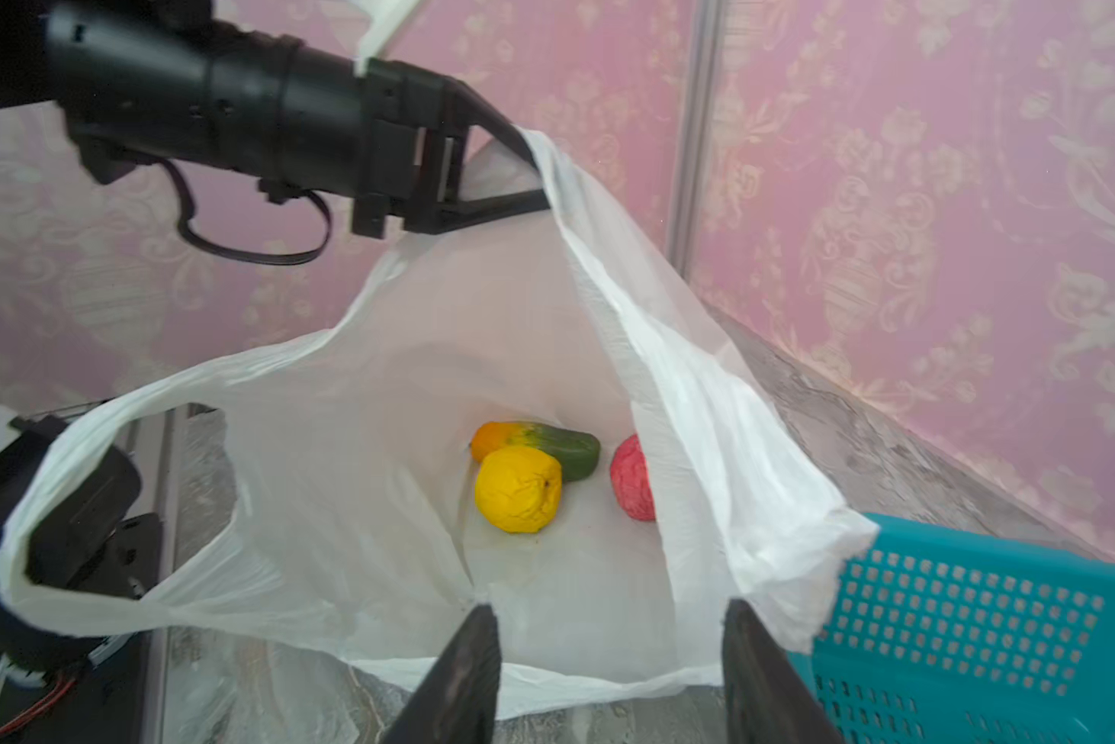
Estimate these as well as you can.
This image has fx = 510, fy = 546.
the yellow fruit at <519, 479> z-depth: 17.0 in
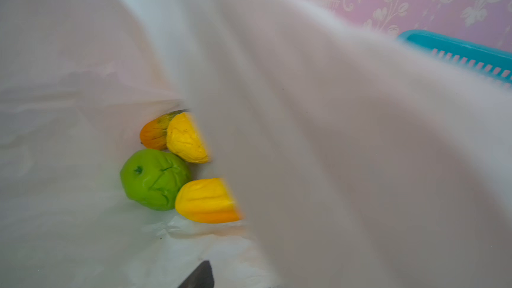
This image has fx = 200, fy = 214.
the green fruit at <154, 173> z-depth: 9.4 in
